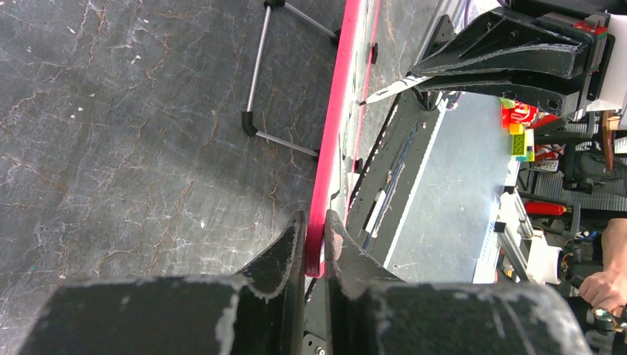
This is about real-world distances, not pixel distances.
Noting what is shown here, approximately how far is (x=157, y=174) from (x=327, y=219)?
0.199 m

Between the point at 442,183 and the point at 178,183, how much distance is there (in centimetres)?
49.7

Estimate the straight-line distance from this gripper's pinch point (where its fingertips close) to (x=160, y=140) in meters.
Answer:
0.187

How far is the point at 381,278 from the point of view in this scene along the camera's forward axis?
7.9 centimetres

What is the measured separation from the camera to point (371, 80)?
0.466 meters

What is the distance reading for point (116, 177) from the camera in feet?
0.817

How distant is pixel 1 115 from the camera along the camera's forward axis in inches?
8.07

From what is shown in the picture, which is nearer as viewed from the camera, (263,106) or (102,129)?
(102,129)

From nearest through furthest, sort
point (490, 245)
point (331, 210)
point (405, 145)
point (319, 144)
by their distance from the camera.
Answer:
point (331, 210), point (319, 144), point (405, 145), point (490, 245)

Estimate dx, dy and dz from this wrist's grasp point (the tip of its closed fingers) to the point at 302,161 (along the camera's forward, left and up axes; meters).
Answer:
(0.228, 0.017, 0.038)

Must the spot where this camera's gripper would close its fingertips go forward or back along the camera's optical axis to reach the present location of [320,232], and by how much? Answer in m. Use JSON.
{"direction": "back", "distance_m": 0.036}

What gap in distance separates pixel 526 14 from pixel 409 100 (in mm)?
279

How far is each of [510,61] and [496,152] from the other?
66.3cm

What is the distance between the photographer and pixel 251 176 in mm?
331

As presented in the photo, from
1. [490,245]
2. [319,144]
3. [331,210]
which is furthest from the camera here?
[490,245]

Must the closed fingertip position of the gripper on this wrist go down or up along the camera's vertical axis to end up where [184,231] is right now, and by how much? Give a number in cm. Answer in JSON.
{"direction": "down", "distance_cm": 2.9}

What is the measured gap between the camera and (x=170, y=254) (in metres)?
0.278

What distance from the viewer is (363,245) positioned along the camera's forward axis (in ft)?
1.502

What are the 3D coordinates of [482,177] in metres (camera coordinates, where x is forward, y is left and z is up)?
(0.756, -0.390, 0.003)

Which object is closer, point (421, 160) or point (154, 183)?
point (154, 183)

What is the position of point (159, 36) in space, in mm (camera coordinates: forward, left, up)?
(268, 134, 120)

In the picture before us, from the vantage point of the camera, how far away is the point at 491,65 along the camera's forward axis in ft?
0.825

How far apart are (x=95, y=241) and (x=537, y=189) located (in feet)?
17.340

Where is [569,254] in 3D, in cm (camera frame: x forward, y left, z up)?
(94.3, -75.0, -22.7)

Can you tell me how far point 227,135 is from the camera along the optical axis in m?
0.312

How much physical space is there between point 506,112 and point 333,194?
0.904 meters
